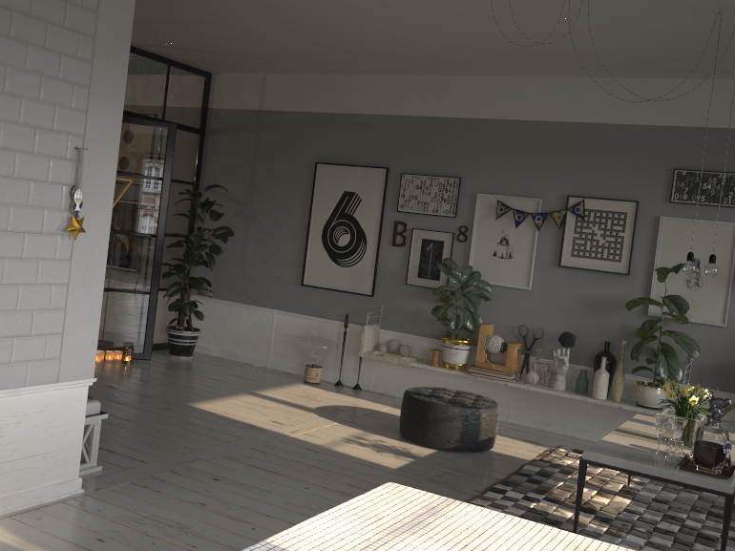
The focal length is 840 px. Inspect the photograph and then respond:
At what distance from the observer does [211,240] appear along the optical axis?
846cm

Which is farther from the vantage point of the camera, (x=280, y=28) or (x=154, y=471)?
(x=280, y=28)

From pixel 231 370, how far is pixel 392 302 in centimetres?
172

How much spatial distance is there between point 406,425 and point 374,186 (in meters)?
2.65

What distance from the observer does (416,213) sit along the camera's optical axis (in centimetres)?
784

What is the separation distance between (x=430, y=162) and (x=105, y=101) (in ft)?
13.7

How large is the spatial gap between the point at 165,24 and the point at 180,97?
1.85m

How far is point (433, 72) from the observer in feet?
25.0

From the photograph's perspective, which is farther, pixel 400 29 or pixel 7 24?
pixel 400 29

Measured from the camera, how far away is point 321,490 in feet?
16.0

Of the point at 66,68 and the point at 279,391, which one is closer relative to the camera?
the point at 66,68

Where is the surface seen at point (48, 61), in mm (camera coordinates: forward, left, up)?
(3759, 1452, 972)

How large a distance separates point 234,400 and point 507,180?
3.03m

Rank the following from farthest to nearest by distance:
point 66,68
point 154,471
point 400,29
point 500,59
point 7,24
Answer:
1. point 500,59
2. point 400,29
3. point 154,471
4. point 66,68
5. point 7,24

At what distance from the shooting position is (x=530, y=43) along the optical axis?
615 centimetres

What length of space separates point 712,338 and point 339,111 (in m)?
3.96

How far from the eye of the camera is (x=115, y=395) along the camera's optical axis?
653 centimetres

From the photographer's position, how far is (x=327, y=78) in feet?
27.3

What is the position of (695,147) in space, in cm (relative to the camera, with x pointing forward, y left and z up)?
(675, -259, 101)

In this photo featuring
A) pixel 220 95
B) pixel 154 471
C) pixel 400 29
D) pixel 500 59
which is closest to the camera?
pixel 154 471

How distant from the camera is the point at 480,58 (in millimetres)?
6847

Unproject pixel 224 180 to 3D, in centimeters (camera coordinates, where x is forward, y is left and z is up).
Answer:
(892, 152, 102)

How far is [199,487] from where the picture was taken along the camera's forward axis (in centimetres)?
465
